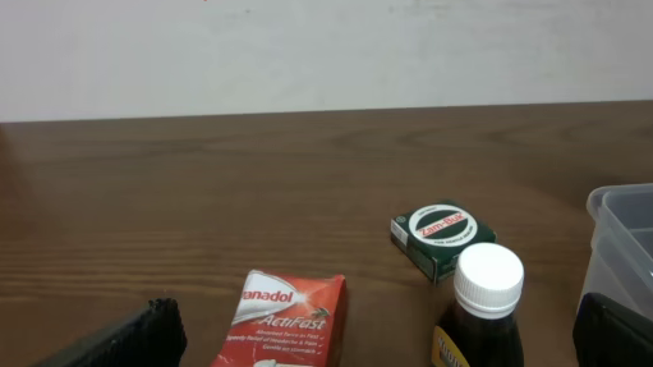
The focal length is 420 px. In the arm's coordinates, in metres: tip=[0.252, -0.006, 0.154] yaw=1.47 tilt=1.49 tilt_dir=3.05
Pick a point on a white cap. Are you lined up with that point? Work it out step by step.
White cap: pixel (488, 278)
Where the gripper would land if it went straight down: below the picture
Offset right in the picture ≈ 0.052 m
Offset up in the picture ≈ 0.068 m
Picture right, in the arm's axes = (cos(yaw), sin(yaw)) = (cos(1.47), sin(1.47)) = (0.101, 0.995)
Picture up, in the arm's axes = (-sin(yaw), cos(yaw)) = (-0.995, 0.101)
Move = offset right × picture right + offset up × picture up = 0.052 × (0.101, 0.995) + 0.068 × (-0.995, 0.101) = (-0.062, 0.059) m
New position = tip + move = (0.252, -0.006) + (-0.062, 0.059) = (0.190, 0.053) m
Distance to move = √((-0.062)² + 0.059²) = 0.086 m
Lined up (within 0.02 m)? 0.086 ≥ 0.02, so no
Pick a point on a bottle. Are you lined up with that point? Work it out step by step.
Bottle: pixel (477, 357)
Where the gripper would land if it went straight down: below the picture
Offset right in the picture ≈ 0.051 m
Offset up in the picture ≈ 0.059 m
Picture right, in the arm's axes = (cos(yaw), sin(yaw)) = (cos(1.47), sin(1.47)) = (0.101, 0.995)
Picture up, in the arm's axes = (-sin(yaw), cos(yaw)) = (-0.995, 0.101)
Move = offset right × picture right + offset up × picture up = 0.051 × (0.101, 0.995) + 0.059 × (-0.995, 0.101) = (-0.054, 0.057) m
New position = tip + move = (0.252, -0.006) + (-0.054, 0.057) = (0.198, 0.051) m
Distance to move = √((-0.054)² + 0.057²) = 0.079 m
Lined up (within 0.02 m)? 0.079 ≥ 0.02, so no
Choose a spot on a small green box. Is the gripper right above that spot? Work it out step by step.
Small green box: pixel (435, 232)
Where the gripper would land if it went straight down: below the picture
Offset right in the picture ≈ 0.052 m
Offset up in the picture ≈ 0.203 m
Picture right, in the arm's axes = (cos(yaw), sin(yaw)) = (cos(1.47), sin(1.47)) = (0.101, 0.995)
Picture up, in the arm's axes = (-sin(yaw), cos(yaw)) = (-0.995, 0.101)
Move = offset right × picture right + offset up × picture up = 0.052 × (0.101, 0.995) + 0.203 × (-0.995, 0.101) = (-0.197, 0.072) m
New position = tip + move = (0.252, -0.006) + (-0.197, 0.072) = (0.055, 0.066) m
Distance to move = √((-0.197)² + 0.072²) = 0.210 m
Lined up (within 0.02 m)? 0.210 ≥ 0.02, so no
